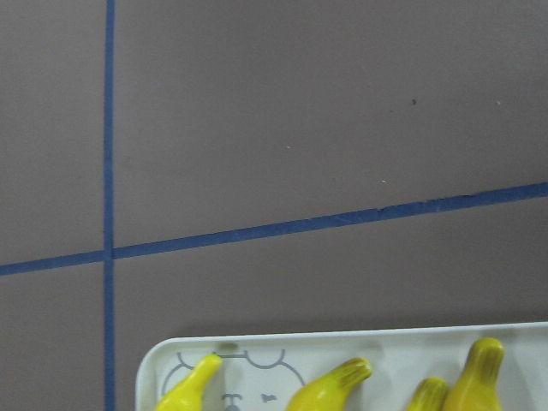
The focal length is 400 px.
closer one? the surface at (413,146) / the surface at (110,145)
Answer:
surface at (413,146)
Which of the two, the surface at (127,228) or the surface at (332,298), is further from the camera?
Answer:
surface at (127,228)
Report the point-to-point distance between the surface at (413,146) and the surface at (332,298). Report lengths in inches.
Answer:
5.0
Kindly provide the distance between the surface at (356,302) and the surface at (127,228). Report lengths in inches.
Answer:
7.7
